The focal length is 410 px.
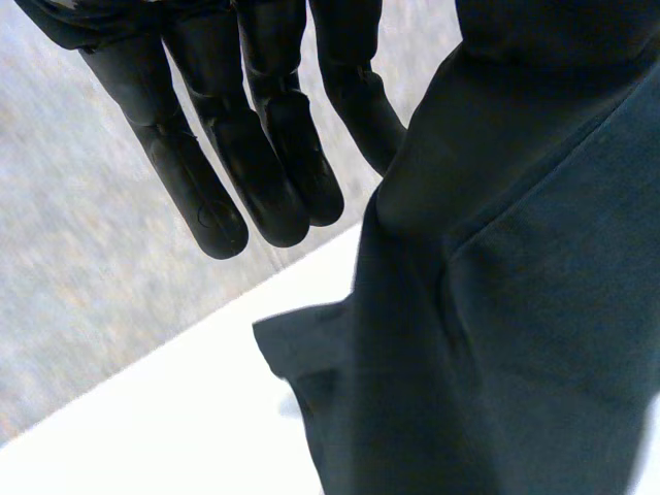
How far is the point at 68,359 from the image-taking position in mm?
557

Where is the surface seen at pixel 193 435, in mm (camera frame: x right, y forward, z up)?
(-159, 465, -214)

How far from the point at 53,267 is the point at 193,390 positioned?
0.236 metres

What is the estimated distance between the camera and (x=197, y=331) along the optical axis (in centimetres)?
62.3

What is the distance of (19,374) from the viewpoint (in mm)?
530

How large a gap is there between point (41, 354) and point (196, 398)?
22.2cm

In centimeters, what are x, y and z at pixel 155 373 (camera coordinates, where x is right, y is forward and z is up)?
(-25.3, 58.0, -17.7)

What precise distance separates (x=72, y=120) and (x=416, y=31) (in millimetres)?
547

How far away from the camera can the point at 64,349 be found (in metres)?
0.550

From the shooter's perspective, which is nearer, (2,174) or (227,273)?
(2,174)

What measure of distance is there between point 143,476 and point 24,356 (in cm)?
23.9

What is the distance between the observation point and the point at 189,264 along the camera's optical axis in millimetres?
603

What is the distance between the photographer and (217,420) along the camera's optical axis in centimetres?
46.8

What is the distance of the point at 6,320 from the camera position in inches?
19.60

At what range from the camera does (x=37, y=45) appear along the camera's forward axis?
0.427 m

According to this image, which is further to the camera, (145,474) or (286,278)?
(286,278)
